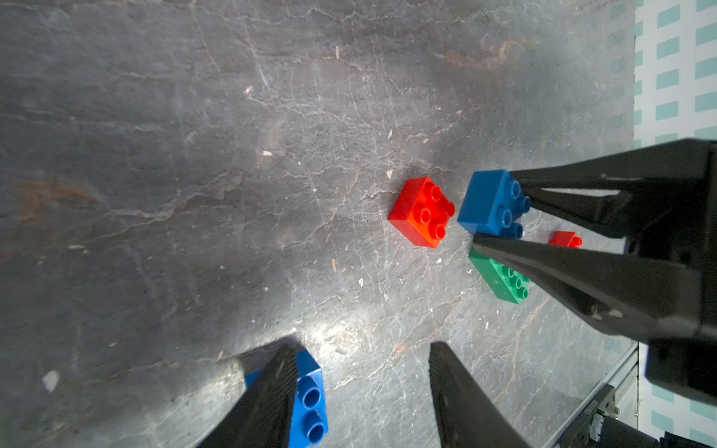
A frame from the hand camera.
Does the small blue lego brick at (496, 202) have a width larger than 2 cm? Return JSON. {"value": true}
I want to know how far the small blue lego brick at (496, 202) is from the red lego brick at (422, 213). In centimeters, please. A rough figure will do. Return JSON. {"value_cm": 4}
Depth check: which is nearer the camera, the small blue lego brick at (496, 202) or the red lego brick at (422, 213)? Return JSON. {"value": "small blue lego brick"}
